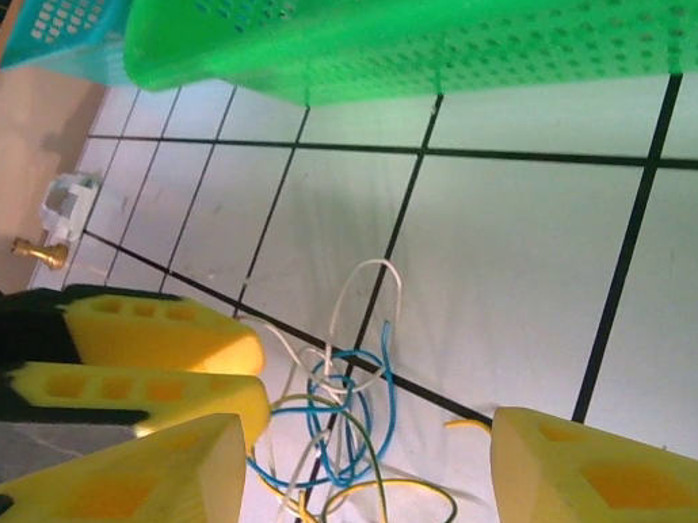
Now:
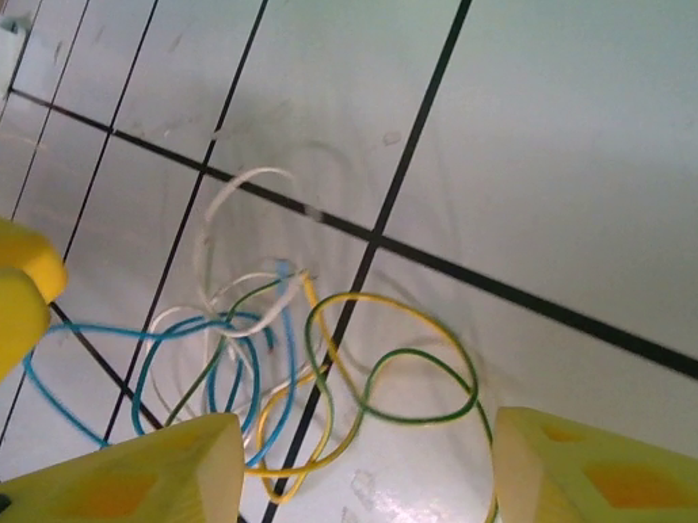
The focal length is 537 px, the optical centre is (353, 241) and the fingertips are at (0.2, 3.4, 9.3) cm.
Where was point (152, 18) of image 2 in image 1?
[199, 187]
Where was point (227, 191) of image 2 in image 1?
[256, 323]
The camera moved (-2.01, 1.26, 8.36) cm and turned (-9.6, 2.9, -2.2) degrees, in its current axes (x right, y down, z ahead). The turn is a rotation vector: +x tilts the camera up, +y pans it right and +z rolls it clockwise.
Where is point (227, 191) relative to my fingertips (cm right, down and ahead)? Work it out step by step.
Same point in image 1: (256, 323)
Lens distortion: small
Corrected for the turn = (256, 323) rotated by (9.6, -2.9, 2.2) degrees = (227, 228)
Parallax in y = 228 − 191 = 37 px
Pixels from centre = 228 − 241 = -13 px
Depth = (focal length × move down − pixels from centre × move ahead) / parallax = (537 × 1.26 − (-13) × 8.36) / 37 = (676.62 − (-108.68)) / 37 = 785.3 / 37 = 21.2 cm
Right of the camera = (x − centre x) × depth / focal length = (227 − 353) × 21.2 / 537 = -5.0 cm
Down from the camera = (y − centre y) × depth / focal length = (191 − 241) × 21.2 / 537 = -2.0 cm
Offset = (right, down, depth) − fingertips = (-5.0, -2.0, 21.2) − (0.2, 3.4, 9.3) = (-5.2, -5.4, 11.9) cm
Between the fingers? no
